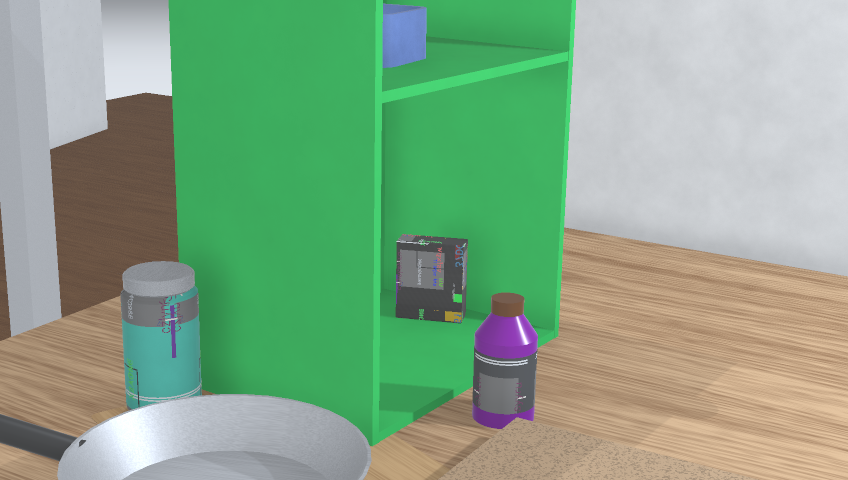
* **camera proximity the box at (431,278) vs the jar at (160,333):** jar
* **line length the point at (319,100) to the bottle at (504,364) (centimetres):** 28.8
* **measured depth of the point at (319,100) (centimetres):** 102.7
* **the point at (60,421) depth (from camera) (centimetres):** 111.9
